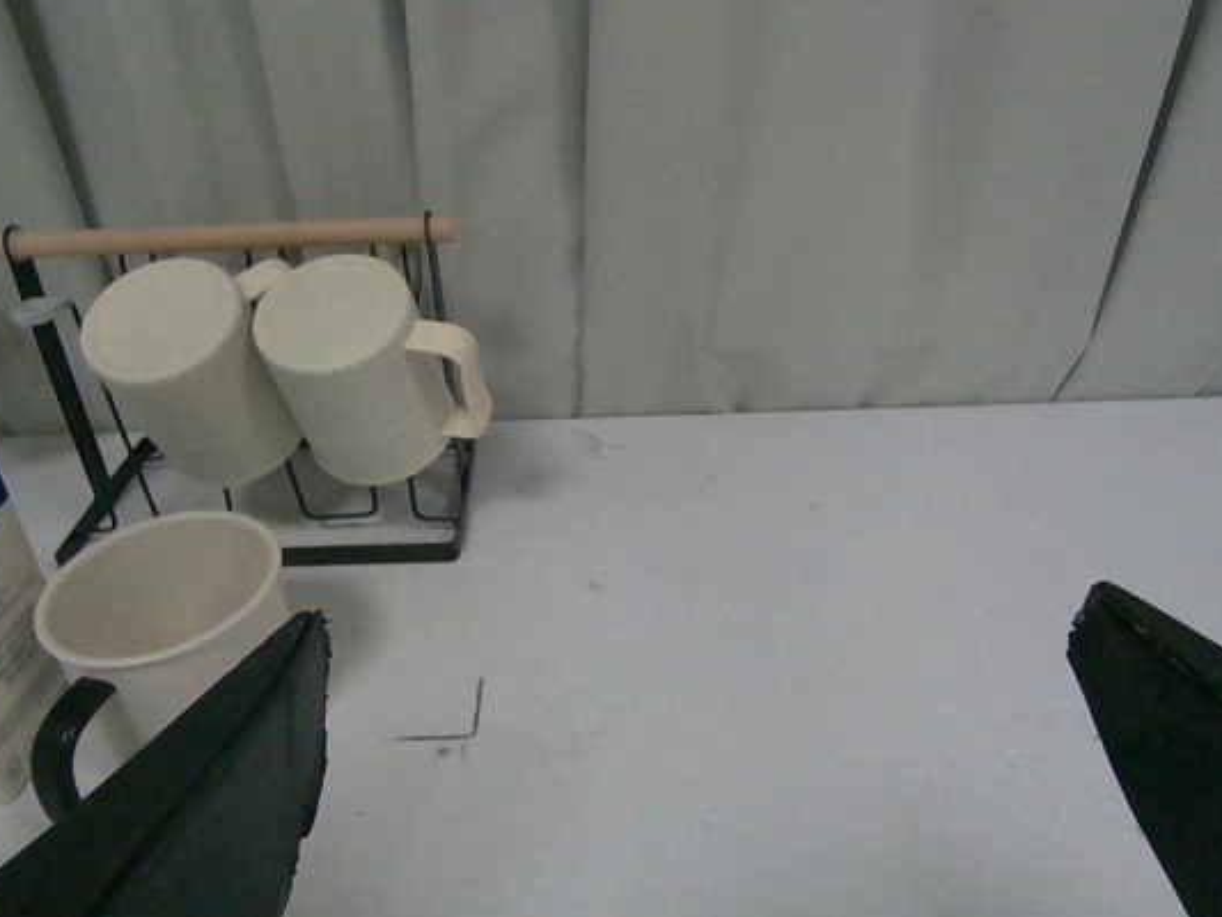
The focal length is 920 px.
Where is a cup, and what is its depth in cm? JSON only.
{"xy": [347, 345], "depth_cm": 41.3}
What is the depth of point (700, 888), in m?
0.346
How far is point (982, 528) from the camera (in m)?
0.531
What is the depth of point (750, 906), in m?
0.339
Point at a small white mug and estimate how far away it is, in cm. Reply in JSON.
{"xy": [159, 608], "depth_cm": 41.9}
